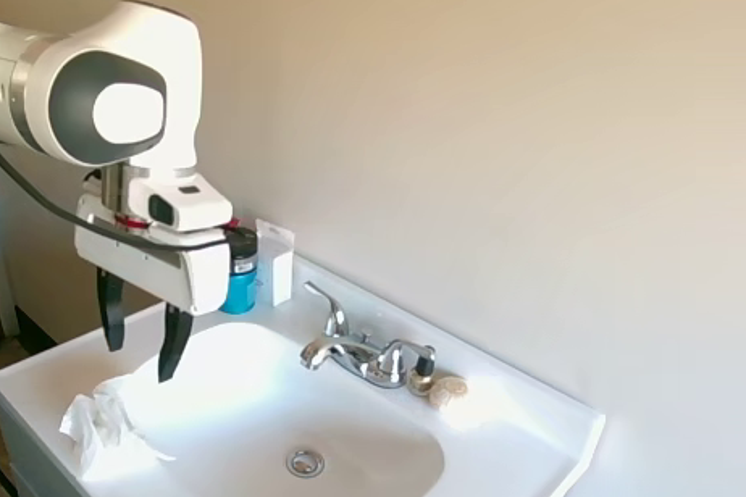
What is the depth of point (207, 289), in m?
0.582
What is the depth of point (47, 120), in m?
0.471
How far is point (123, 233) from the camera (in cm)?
63.3
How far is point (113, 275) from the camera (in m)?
0.672
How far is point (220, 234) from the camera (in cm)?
59.1
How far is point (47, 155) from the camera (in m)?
0.513
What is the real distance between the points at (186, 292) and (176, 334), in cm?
6.4
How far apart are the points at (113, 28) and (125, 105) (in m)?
0.072
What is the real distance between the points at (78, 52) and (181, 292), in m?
0.218
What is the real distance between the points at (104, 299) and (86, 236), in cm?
7.0
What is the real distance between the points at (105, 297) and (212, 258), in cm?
17.0
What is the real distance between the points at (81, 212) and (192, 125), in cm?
16.9
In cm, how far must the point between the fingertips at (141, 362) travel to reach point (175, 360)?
5.6
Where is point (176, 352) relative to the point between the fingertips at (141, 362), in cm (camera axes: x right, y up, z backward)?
4.5, 1.2, 4.1
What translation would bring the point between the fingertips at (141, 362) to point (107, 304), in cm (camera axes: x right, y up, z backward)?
-3.6, 6.3, 0.4
